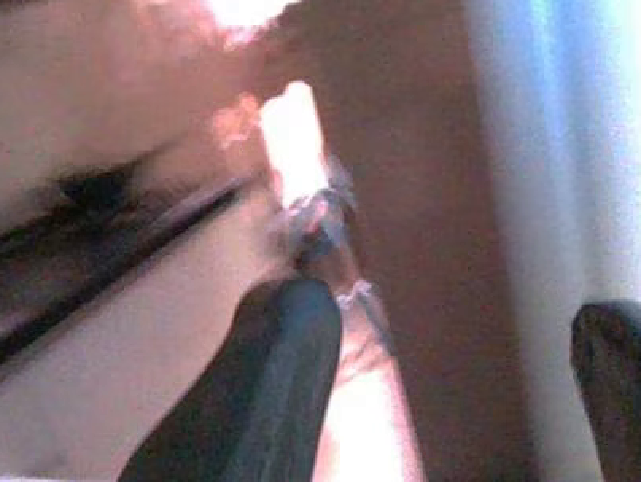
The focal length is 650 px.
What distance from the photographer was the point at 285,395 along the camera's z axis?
0.071 meters

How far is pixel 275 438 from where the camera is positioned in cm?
6.7

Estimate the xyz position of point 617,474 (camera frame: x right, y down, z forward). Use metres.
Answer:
(0.039, 0.031, 0.081)

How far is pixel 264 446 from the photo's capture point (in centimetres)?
6.5

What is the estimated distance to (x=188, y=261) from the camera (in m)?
0.914

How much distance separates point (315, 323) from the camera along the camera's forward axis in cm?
8.6

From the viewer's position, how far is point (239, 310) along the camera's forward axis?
8.8cm

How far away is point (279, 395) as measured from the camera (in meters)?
0.071

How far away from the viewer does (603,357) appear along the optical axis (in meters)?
0.087

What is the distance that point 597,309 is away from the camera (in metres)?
0.093
